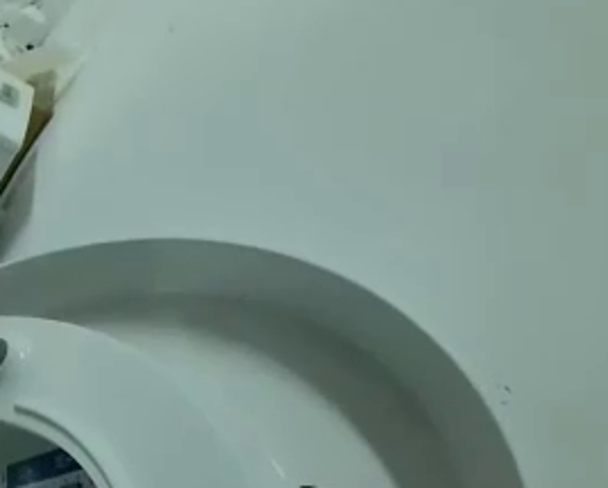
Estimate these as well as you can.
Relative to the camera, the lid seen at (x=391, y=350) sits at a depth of 5 in.
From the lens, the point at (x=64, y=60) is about 34 in away.
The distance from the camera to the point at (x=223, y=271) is 6 in.
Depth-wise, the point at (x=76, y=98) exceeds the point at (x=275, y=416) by 24 in.
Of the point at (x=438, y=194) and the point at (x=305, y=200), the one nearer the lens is the point at (x=438, y=194).
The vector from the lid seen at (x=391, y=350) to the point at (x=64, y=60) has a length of 48 in.
